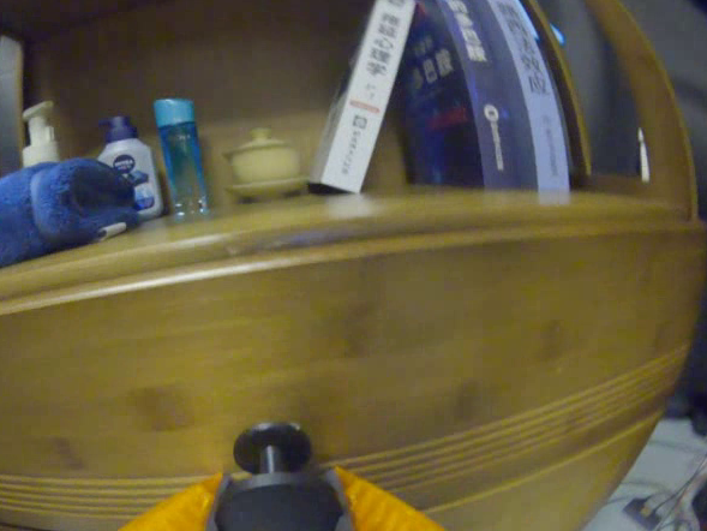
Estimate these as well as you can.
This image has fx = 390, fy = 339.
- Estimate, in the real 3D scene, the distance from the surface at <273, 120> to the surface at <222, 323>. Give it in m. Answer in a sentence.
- The distance separating the surface at <273, 120> and the surface at <222, 323> is roughly 0.400 m.
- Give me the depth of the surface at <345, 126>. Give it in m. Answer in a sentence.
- The surface at <345, 126> has a depth from the camera of 0.299 m.
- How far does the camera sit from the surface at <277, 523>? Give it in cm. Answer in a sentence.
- The estimated depth of the surface at <277, 523> from the camera is 8.6 cm.
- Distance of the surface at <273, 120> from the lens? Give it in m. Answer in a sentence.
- The surface at <273, 120> sits 0.438 m from the camera.
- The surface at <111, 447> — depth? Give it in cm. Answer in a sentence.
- In this image, the depth of the surface at <111, 447> is roughly 10.4 cm.
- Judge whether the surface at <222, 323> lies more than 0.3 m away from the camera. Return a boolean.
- false
